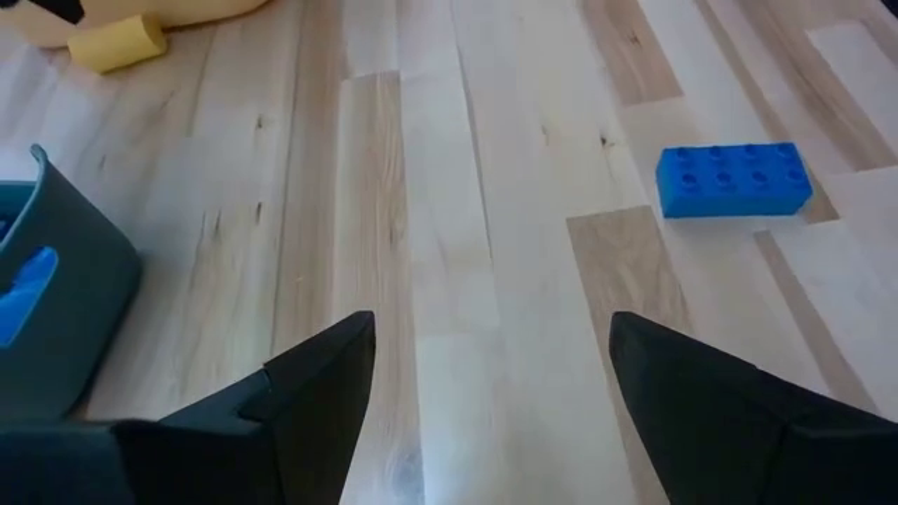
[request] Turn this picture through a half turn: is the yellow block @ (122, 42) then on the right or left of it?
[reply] Right.
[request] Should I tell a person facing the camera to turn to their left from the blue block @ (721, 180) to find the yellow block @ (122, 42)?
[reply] No.
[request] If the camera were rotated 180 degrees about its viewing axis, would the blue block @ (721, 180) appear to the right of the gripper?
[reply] No.
